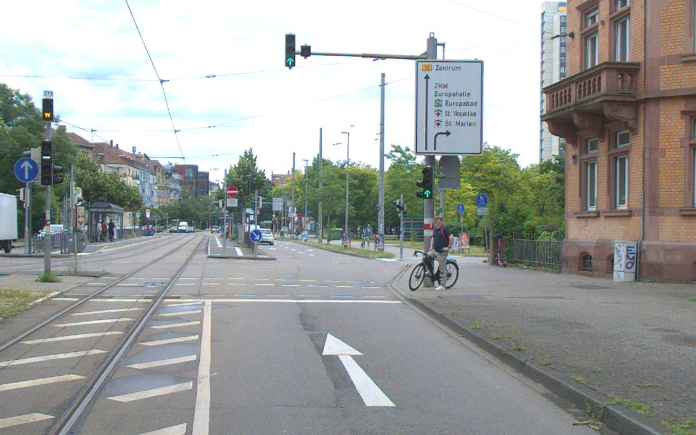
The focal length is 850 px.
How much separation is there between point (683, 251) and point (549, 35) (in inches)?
333

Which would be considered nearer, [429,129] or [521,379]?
[521,379]

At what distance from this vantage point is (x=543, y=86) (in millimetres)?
26877

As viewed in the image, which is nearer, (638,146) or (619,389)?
(619,389)

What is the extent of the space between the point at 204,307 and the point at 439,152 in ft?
31.2

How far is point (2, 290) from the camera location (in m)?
16.8

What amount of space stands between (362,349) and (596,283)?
1232cm

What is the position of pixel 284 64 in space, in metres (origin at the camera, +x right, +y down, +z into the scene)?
(-1.66, -3.84, 22.25)

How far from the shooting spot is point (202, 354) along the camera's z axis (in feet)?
31.7

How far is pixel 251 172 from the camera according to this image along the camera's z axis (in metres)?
59.1

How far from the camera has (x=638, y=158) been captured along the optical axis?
2270 centimetres

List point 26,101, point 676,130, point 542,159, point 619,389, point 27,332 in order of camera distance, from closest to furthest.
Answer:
point 619,389 < point 27,332 < point 676,130 < point 542,159 < point 26,101

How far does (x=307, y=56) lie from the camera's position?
22347 millimetres

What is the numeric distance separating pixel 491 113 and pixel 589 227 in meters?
5.83

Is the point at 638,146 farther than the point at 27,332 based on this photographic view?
Yes

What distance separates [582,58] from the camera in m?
26.6

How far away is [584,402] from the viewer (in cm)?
757

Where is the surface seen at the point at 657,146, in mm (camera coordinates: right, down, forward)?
(7980, -1739, 22191)

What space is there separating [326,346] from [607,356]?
3286 millimetres

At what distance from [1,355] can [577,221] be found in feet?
67.6

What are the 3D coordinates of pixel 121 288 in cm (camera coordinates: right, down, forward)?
(-522, 156, 1937)

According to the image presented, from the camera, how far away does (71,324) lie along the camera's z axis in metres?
12.3

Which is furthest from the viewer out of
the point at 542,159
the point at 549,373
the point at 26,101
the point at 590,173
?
the point at 26,101
